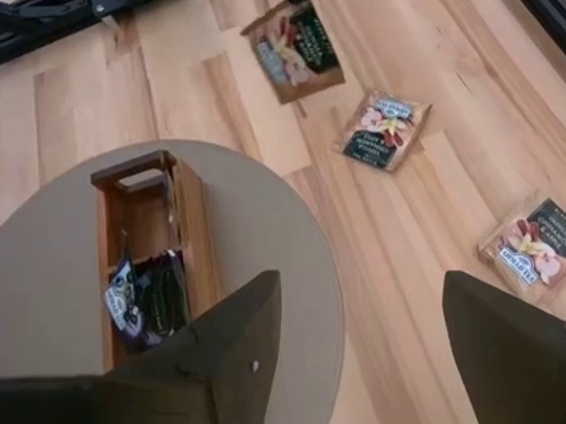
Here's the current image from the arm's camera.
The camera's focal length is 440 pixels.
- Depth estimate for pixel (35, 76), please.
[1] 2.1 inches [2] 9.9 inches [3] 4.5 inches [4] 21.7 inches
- 4
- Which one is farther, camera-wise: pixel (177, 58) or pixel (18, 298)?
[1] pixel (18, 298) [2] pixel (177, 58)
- 2
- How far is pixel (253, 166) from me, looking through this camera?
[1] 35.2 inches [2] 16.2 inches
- 2
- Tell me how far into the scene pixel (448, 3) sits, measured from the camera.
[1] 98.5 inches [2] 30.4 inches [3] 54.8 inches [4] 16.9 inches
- 4
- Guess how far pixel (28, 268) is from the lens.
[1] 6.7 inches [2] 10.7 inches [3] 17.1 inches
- 3
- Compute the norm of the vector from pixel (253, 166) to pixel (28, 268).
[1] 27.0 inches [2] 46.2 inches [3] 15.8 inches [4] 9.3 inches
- 4
